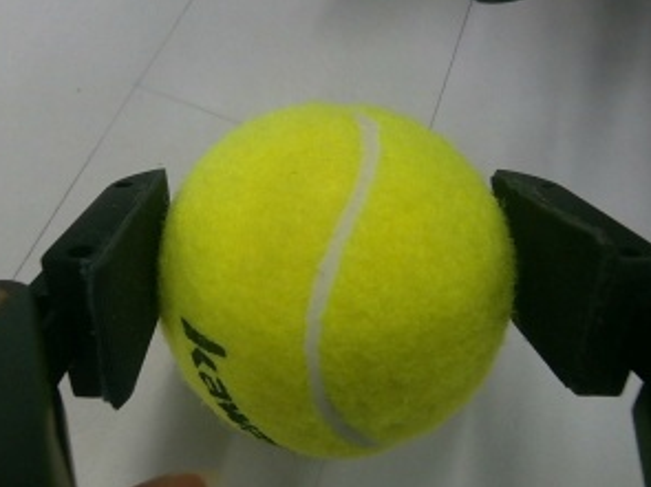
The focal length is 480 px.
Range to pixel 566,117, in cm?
17.2 cm
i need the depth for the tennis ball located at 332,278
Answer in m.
0.072 m
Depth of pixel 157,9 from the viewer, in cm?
16.3 cm
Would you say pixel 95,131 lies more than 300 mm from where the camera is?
no
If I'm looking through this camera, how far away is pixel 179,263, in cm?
7.5 cm
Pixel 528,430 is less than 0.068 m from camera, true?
no
